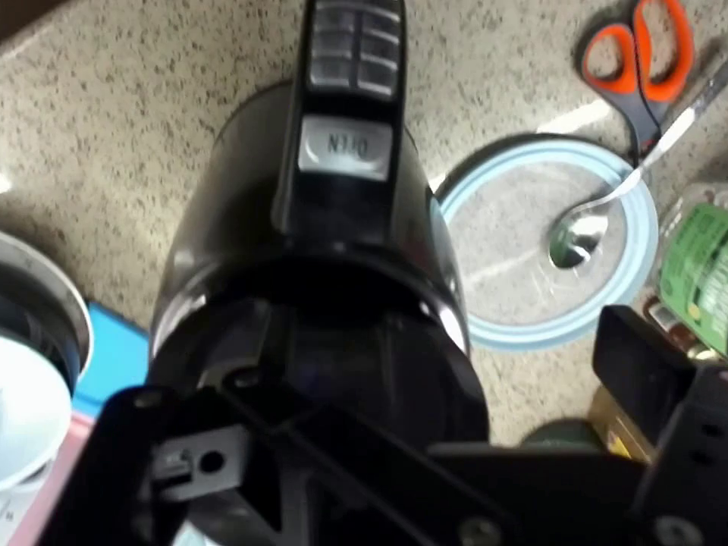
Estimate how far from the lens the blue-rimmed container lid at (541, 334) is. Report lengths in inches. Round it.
Somewhere near 20 inches.
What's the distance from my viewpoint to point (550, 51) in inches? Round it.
15 inches, roughly.
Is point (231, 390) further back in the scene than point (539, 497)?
yes
